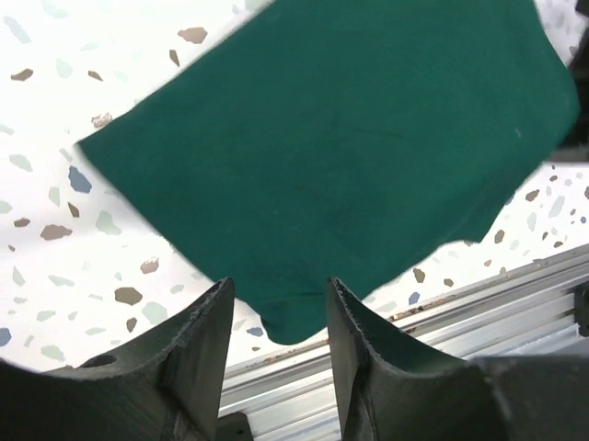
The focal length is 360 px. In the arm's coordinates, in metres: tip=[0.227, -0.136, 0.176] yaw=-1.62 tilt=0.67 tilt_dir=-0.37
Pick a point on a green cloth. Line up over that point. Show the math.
Green cloth: at (352, 137)
Where the gripper would land: (242, 214)
Gap right in the picture ≈ 0.091 m
Gap up in the picture ≈ 0.063 m
Picture right, in the arm's axes = (cos(yaw), sin(yaw)) = (cos(-1.62), sin(-1.62)) = (-0.049, -0.999)
Picture up, in the arm's axes = (-sin(yaw), cos(yaw)) = (0.999, -0.049)
Move = gap right * picture right + gap up * picture up = 0.091 * (-0.049, -0.999) + 0.063 * (0.999, -0.049) = (0.058, -0.094) m
Target = tip + move = (0.227, -0.136) + (0.058, -0.094) = (0.285, -0.230) m
Distance to move = sqrt(0.058^2 + (-0.094)^2) = 0.110 m
Lined up already (within 0.02 m)? 0.110 >= 0.02, so no
